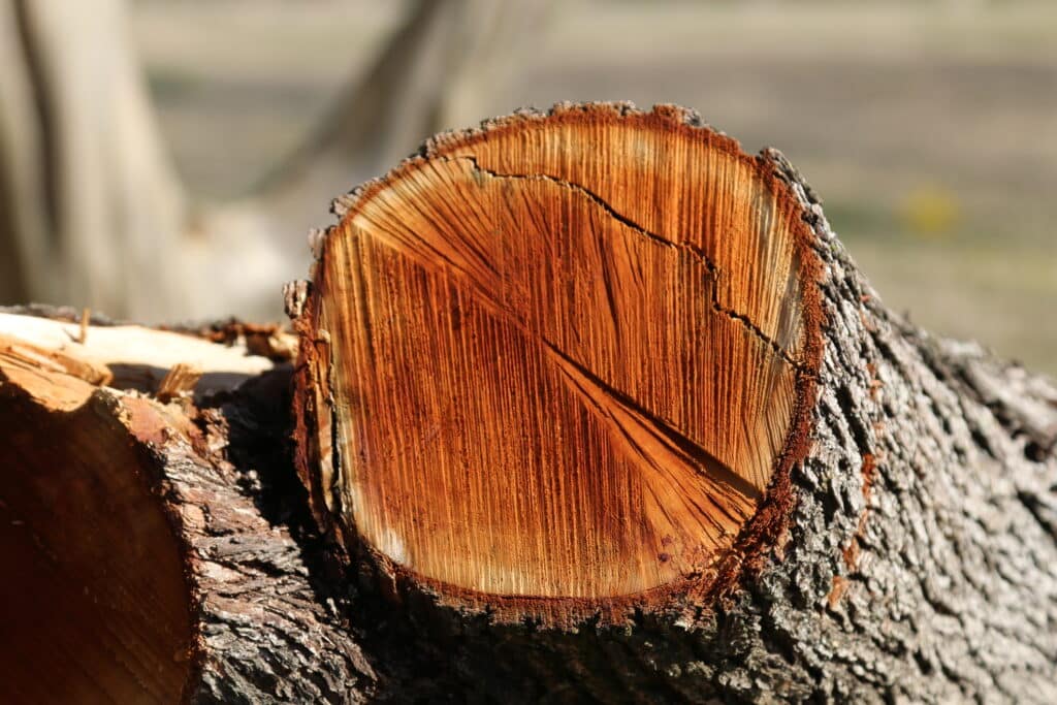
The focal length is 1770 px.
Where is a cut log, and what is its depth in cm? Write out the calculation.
Pixel: (566, 362)
Edges: (371, 548), (768, 168)
Size in the image = √((768 − 371)² + (548 − 168)²) = 550 px
Physical size ≈ 25.0 cm
Depth = focal length × physical size ÷ size in the image = 1770 × 25.0 ÷ 550 = 80.5 cm
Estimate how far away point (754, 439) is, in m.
0.789
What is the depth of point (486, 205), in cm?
80.9
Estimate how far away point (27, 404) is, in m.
0.827
